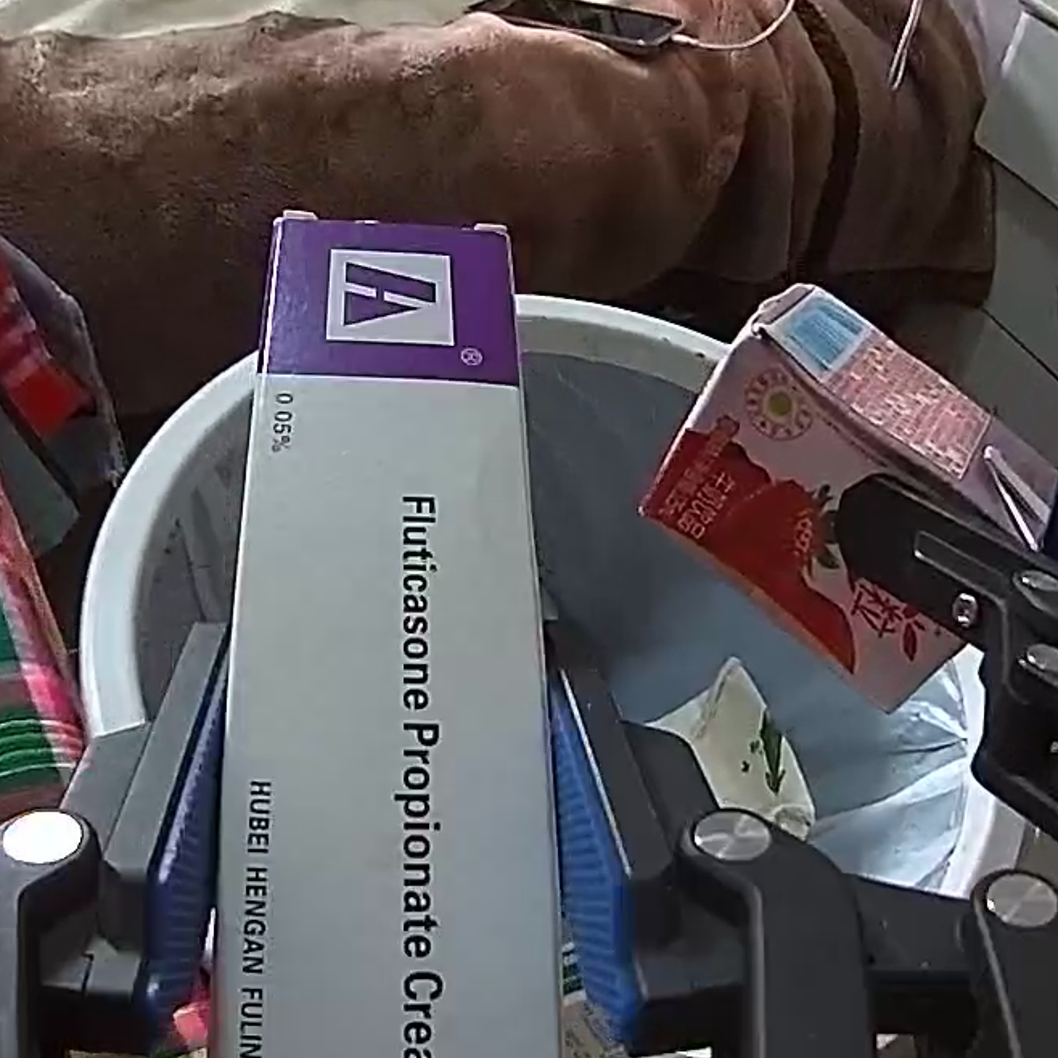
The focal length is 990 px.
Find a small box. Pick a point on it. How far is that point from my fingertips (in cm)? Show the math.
Where the fingertips would meet: pixel (392, 654), depth ≈ 13.1 cm
Small box: pixel (389, 1004), depth ≈ 8.2 cm
Forward = object depth - fingertip depth = 8.2 - 13.1 = -4.9 cm
Right of the fingertips ≈ 0.0 cm
Down from the fingertips ≈ 2.3 cm
Total distance = sqrt(forward^2 + right^2 + down^2) = sqrt((-4.9)^2 + 0.0^2 + 2.3^2) = 5.4 cm
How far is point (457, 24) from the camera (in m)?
0.651
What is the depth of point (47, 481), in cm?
49.8
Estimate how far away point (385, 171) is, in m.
0.563
